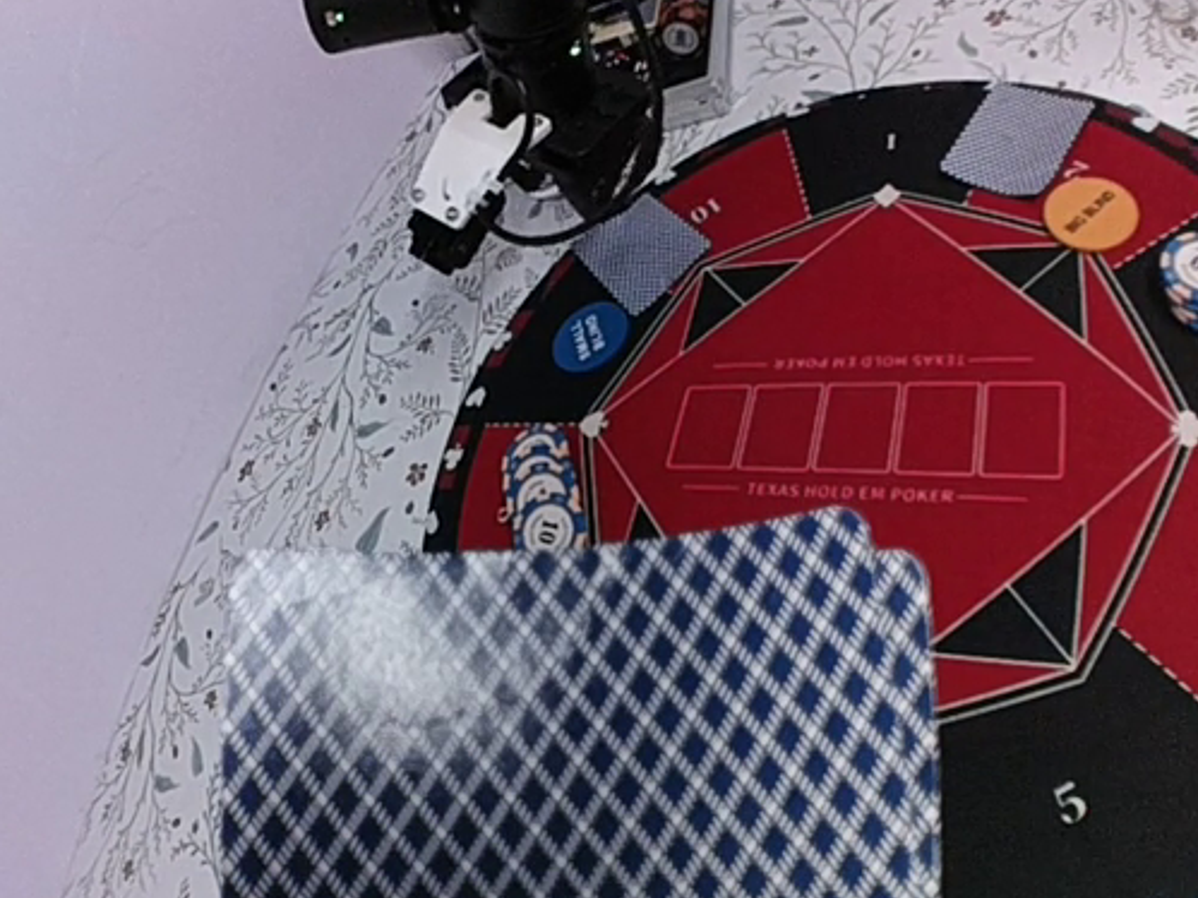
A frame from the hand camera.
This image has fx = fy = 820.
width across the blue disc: 4.6 cm
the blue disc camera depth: 46.2 cm
